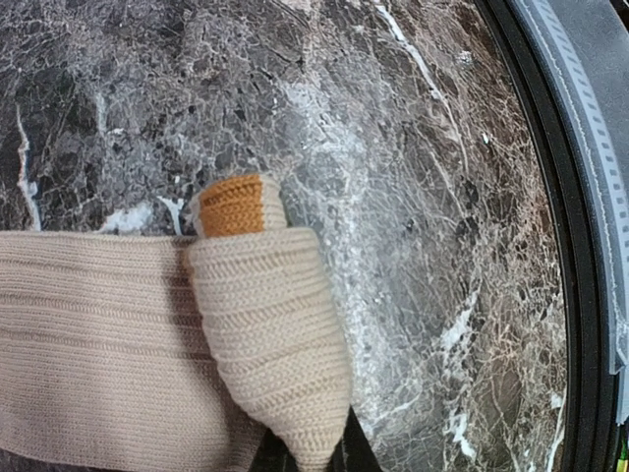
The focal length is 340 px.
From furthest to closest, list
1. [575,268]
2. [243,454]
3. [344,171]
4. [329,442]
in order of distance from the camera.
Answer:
[575,268] > [344,171] > [243,454] > [329,442]

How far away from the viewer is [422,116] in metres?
0.132

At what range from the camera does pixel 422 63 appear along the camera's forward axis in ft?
0.455

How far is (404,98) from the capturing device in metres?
0.131

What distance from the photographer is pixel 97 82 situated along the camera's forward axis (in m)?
0.098

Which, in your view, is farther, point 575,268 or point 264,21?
point 575,268

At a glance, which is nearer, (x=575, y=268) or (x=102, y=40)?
(x=102, y=40)

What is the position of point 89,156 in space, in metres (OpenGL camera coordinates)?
(-0.072, 0.027, -0.094)

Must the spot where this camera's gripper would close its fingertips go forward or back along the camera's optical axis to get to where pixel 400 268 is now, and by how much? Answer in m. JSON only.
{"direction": "forward", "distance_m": 0.025}

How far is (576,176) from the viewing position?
16.3 cm

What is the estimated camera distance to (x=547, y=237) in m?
0.145

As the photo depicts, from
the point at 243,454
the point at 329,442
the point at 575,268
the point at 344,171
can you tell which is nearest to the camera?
the point at 329,442

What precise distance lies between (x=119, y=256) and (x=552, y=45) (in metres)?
0.305

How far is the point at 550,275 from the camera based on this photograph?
5.57 inches

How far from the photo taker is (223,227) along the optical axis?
7.2cm

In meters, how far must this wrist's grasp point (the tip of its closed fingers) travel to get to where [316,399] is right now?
0.030

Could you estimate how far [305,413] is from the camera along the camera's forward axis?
6.7 cm

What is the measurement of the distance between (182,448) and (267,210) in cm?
7.8

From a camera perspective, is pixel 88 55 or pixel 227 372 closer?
pixel 227 372

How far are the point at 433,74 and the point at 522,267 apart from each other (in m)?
0.100

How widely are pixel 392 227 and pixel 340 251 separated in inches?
0.88

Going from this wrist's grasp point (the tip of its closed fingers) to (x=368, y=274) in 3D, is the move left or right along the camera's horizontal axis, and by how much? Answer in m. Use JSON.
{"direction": "right", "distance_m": 0.019}

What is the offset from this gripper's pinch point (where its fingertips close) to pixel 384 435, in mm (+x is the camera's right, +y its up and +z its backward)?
(26, -18, -14)

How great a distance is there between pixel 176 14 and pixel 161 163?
6.8 cm

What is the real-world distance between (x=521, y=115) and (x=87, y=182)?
0.207m

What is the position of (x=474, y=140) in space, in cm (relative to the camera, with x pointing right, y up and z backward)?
(7.8, 4.5, -13.9)

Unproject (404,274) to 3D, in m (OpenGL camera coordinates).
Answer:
(0.035, -0.013, -0.118)
